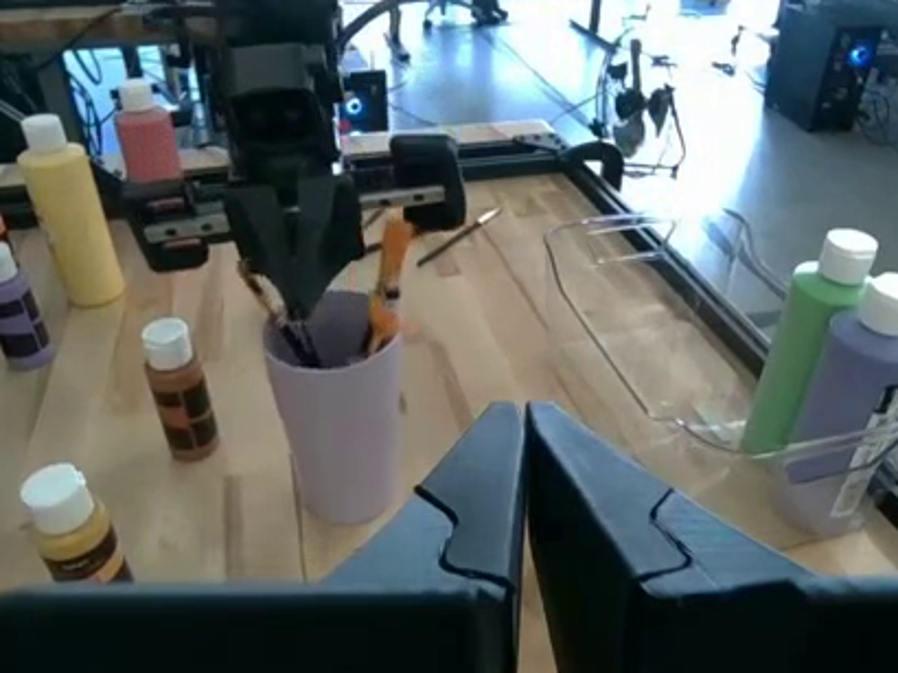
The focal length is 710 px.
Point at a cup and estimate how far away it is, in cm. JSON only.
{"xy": [338, 400], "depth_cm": 37.7}
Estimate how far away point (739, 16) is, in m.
4.636
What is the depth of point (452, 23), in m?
4.614
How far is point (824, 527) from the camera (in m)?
0.438
